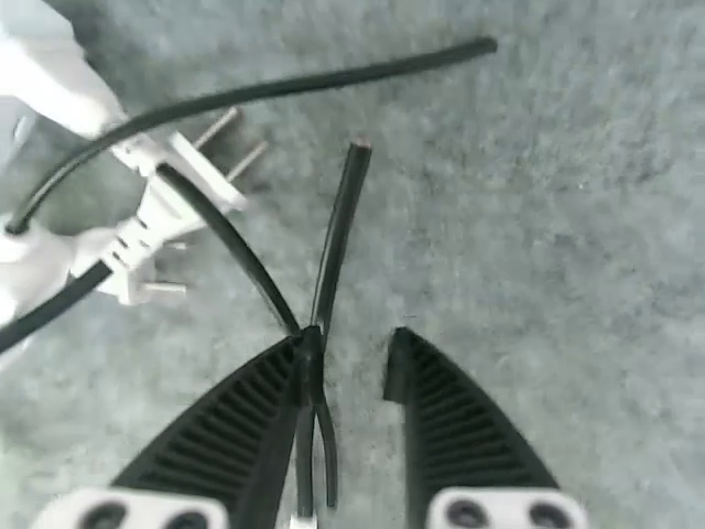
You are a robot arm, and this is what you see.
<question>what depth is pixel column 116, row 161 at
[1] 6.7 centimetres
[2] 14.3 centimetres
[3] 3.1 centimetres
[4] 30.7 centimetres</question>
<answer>[2]</answer>
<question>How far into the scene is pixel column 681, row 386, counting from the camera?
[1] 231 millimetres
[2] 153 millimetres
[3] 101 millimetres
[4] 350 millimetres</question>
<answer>[2]</answer>
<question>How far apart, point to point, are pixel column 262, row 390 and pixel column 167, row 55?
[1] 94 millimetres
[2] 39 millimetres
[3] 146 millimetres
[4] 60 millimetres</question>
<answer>[1]</answer>
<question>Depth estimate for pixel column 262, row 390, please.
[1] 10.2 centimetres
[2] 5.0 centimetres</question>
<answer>[1]</answer>
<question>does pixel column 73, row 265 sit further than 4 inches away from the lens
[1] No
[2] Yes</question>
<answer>[2]</answer>
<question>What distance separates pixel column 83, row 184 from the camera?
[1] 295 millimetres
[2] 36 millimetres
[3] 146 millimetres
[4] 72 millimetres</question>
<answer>[3]</answer>
